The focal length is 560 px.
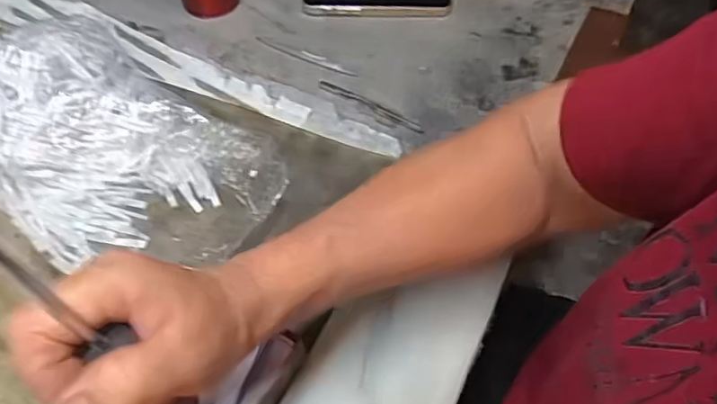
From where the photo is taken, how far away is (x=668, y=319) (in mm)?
233

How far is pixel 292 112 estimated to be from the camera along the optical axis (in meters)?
0.485

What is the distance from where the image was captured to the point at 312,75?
1.691 feet

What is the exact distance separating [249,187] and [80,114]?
0.145m

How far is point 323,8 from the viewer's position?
22.06 inches

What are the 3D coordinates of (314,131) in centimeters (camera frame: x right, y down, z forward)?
(-3.8, -5.8, 47.5)

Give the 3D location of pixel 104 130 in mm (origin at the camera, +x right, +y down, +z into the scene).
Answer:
(-197, -54, 426)

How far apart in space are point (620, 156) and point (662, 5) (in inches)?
64.82

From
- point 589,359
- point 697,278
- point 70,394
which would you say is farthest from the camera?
point 589,359

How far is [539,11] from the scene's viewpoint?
22.51 inches

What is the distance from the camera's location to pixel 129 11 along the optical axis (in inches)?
22.19

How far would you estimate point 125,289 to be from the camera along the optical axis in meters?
0.195

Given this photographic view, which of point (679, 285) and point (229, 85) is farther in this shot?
point (229, 85)

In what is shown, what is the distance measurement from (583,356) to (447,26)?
0.367 m

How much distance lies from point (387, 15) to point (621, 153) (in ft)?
1.153

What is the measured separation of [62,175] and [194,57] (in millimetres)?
177

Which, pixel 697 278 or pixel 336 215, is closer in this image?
pixel 697 278

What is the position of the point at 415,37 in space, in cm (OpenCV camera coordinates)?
(5.3, -15.5, 54.8)

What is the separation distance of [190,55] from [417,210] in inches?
13.32

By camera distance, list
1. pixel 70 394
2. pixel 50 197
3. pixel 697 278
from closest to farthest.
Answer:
pixel 70 394 < pixel 697 278 < pixel 50 197

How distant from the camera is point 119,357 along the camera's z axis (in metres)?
0.182

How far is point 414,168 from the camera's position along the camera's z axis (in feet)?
0.995

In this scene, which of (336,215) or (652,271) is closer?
(652,271)
